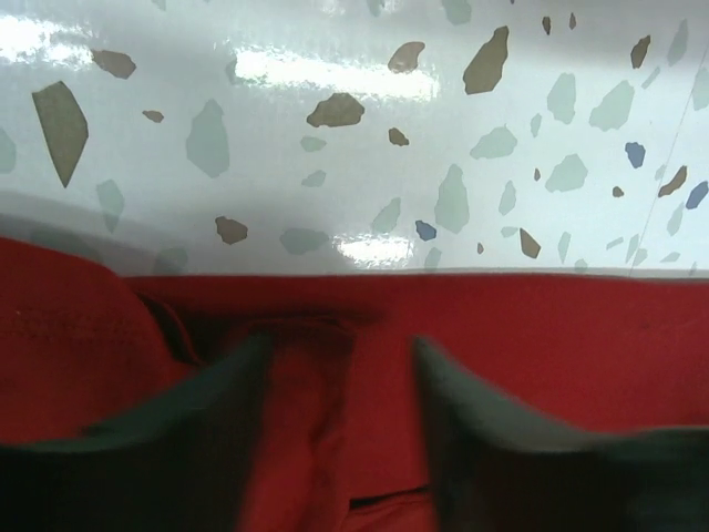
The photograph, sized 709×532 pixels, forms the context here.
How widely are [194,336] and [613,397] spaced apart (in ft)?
0.772

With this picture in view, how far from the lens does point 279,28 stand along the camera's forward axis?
0.125 metres

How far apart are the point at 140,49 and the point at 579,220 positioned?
0.599 ft

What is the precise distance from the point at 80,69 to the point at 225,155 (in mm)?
42

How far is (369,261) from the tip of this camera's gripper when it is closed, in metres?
0.034

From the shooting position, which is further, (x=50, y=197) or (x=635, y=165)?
(x=635, y=165)

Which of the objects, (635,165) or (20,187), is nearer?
(20,187)

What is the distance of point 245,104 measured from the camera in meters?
0.130

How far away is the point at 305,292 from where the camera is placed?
0.158 m

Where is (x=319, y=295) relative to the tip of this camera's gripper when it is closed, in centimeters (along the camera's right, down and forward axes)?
(-0.7, -1.5, 1.2)

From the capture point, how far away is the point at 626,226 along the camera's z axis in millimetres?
209

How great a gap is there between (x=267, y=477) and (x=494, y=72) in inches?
6.86

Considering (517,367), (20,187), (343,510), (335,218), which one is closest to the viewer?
(20,187)

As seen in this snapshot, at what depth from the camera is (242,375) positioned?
0.116m

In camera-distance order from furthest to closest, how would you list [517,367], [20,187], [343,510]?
[517,367]
[343,510]
[20,187]

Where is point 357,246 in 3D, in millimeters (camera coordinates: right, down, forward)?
(-2, -9, 161)

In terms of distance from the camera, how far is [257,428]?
0.441 feet

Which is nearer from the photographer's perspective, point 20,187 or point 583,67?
point 20,187

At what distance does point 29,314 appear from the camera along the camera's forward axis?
11.8cm

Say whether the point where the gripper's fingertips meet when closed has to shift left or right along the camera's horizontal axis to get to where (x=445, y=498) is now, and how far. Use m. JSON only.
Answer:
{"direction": "right", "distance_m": 0.027}

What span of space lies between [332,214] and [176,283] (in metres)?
0.057

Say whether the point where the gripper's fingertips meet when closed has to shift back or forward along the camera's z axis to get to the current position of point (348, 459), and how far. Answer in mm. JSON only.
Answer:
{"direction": "forward", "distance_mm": 36}

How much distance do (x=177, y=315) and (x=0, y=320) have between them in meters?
0.045

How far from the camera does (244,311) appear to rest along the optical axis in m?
0.151

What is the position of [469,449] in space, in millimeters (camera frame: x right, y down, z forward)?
(19, 32, 77)

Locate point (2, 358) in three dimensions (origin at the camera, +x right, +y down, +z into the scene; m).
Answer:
(-0.099, 0.024, 0.118)

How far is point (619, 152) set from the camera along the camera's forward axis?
19.0 centimetres
